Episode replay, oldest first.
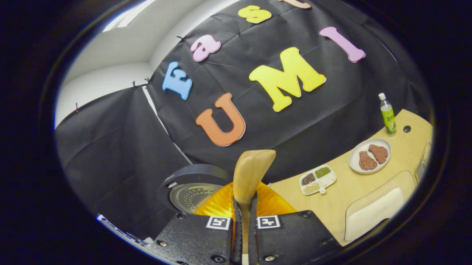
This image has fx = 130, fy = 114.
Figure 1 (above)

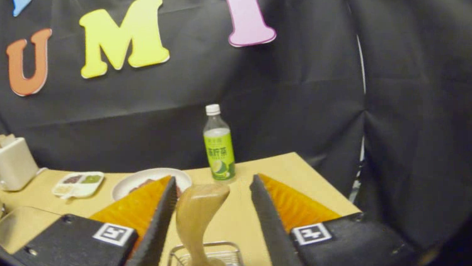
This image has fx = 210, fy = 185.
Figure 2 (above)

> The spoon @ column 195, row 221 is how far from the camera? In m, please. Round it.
about 0.13 m
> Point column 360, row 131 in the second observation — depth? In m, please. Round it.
about 0.76 m
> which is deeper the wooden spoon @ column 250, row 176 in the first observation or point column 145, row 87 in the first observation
point column 145, row 87 in the first observation
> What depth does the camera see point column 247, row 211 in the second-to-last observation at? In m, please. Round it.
about 0.09 m
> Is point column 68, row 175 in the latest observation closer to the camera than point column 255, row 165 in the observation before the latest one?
no
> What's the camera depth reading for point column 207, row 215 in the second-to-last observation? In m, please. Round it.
about 0.08 m
